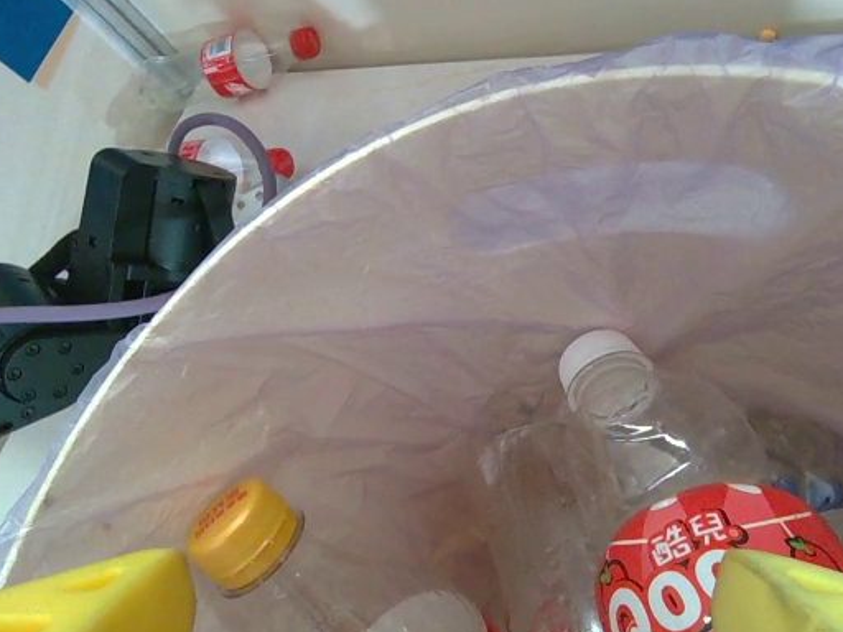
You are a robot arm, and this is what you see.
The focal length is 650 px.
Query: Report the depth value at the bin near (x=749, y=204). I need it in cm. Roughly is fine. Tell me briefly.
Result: The bin near (x=749, y=204) is at a depth of 15 cm.
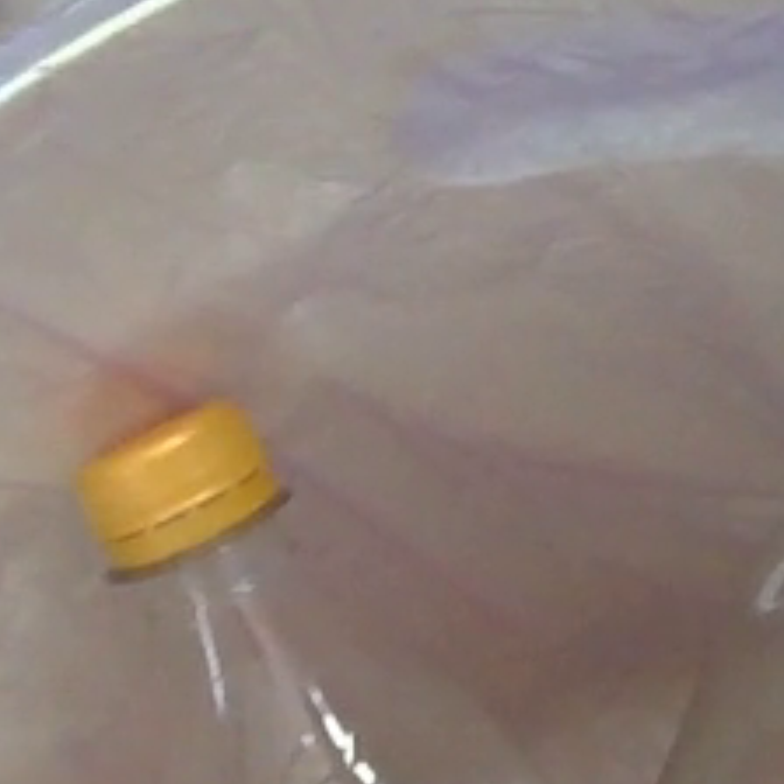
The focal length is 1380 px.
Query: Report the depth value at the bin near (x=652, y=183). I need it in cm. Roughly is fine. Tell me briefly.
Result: The bin near (x=652, y=183) is at a depth of 21 cm.
